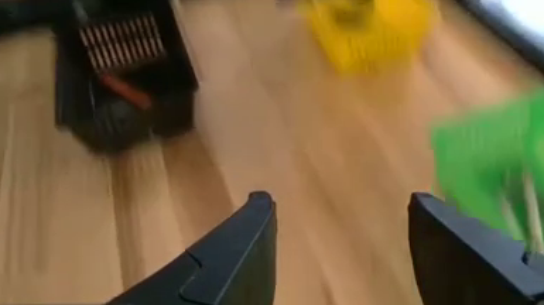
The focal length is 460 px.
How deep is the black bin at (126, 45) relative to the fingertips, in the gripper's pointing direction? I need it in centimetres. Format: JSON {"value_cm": 38.2}
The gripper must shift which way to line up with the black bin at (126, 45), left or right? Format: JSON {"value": "left"}
